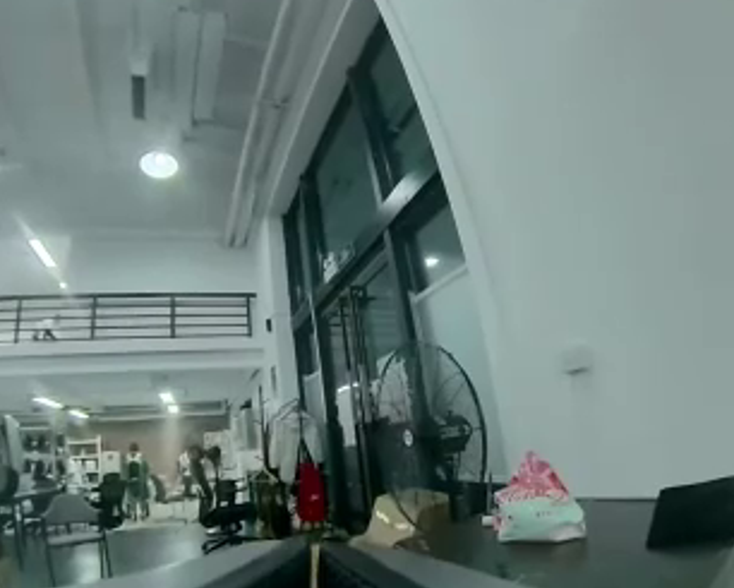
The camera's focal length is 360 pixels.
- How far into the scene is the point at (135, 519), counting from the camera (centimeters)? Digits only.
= 427.7
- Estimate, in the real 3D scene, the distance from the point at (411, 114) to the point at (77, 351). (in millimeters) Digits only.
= 5545
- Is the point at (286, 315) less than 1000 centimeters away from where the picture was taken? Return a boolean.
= True
